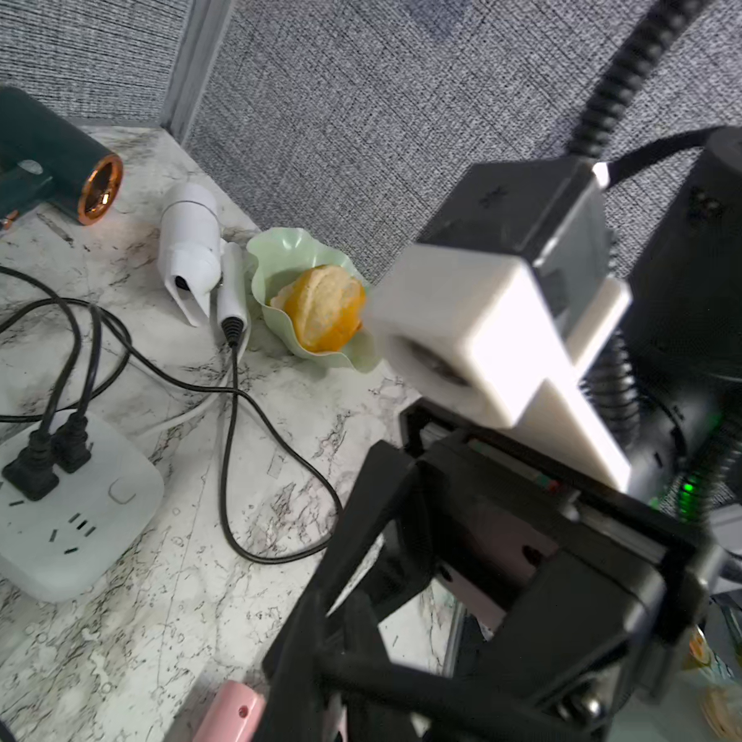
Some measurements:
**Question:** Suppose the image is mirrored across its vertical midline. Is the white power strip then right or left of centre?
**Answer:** right

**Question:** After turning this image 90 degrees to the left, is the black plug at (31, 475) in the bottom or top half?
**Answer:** bottom

